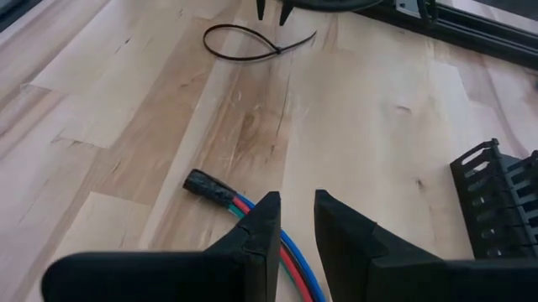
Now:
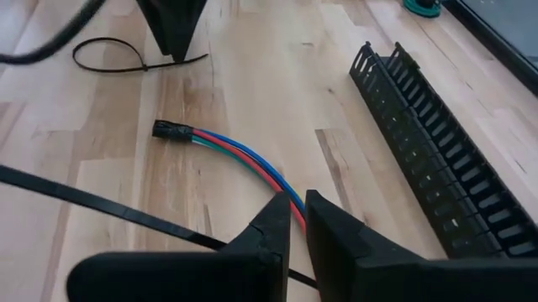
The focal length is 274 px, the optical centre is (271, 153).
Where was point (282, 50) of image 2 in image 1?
[371, 109]
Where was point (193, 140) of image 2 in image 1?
[230, 209]
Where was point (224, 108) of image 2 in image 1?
[281, 169]
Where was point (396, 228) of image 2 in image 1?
out of view
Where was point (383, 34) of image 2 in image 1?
[503, 118]
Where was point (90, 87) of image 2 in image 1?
[138, 95]
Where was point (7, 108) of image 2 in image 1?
[44, 97]
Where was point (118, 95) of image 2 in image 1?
[165, 114]
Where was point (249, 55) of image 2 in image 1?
[330, 105]
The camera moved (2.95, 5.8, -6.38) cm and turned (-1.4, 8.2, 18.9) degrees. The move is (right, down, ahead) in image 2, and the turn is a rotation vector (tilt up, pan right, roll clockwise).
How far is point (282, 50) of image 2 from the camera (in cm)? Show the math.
Same point in image 1: (371, 109)
Lens distortion: small
Corrected for the turn = (371, 109) rotated by (1.4, -8.2, -18.9) degrees = (310, 81)
Parallax in y = 81 - 50 = 31 px
Pixels from centre = 81 - 153 = -72 px
Depth = (focal length · move down - pixels from centre · move ahead) / parallax = (274 · 5.8 - (-72) · (-6.38)) / 31 = (1589.2 - 459.36) / 31 = 1129.84 / 31 = 36.4 cm
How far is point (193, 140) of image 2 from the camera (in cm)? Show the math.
Same point in image 1: (230, 209)
Lens distortion: small
Corrected for the turn = (230, 209) rotated by (1.4, -8.2, -18.9) degrees = (210, 221)
Parallax in y = 221 - 140 = 81 px
Pixels from centre = 221 - 153 = 68 px
Depth = (focal length · move down - pixels from centre · move ahead) / parallax = (274 · 5.8 - 68 · (-6.38)) / 81 = (1589.2 - (-433.84)) / 81 = 2023.04 / 81 = 25.0 cm
